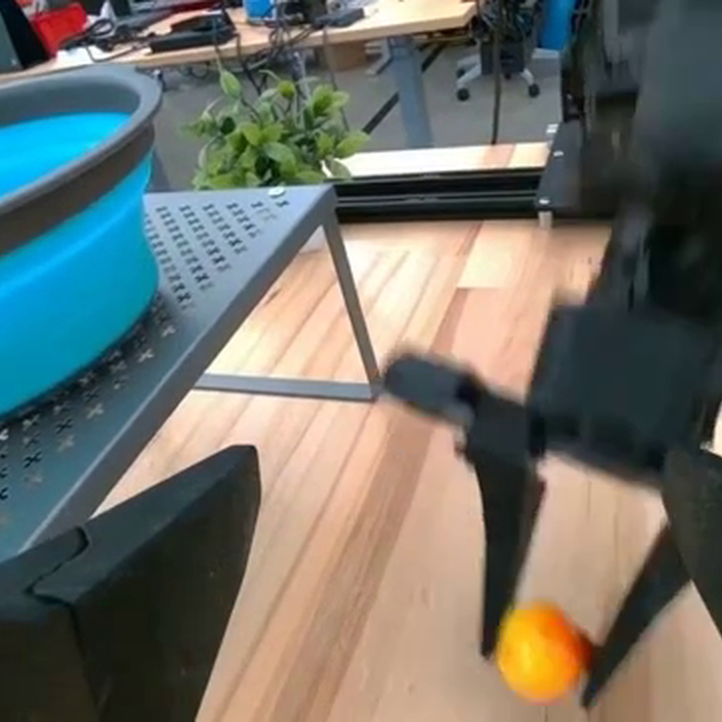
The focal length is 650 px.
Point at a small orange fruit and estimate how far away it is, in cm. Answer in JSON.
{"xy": [544, 648], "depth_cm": 22.9}
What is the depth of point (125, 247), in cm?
23.6
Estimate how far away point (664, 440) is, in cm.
17.3
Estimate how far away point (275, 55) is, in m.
1.819
